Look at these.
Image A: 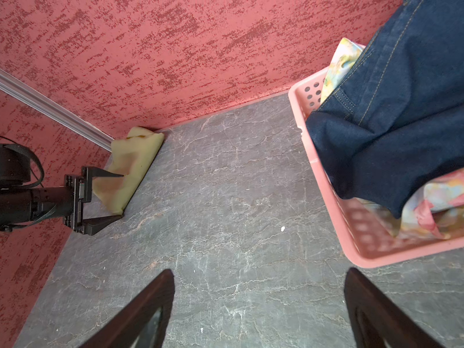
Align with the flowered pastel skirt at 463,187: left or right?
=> right
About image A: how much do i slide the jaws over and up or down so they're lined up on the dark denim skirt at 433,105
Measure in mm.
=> 207mm to the right and 50mm up in the end effector's frame.
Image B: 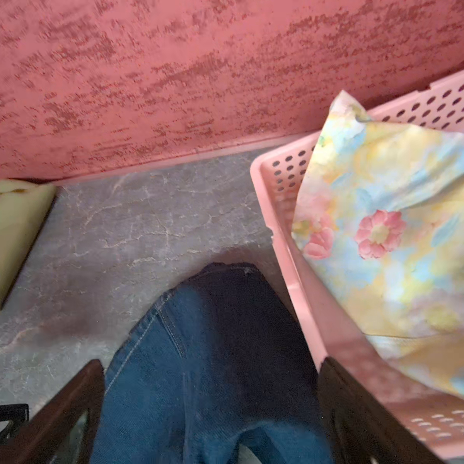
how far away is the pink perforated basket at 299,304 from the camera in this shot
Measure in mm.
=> Approximately 206mm.
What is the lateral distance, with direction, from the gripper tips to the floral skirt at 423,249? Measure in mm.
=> 190mm to the right, roughly.
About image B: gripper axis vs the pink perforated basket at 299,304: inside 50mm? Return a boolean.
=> False
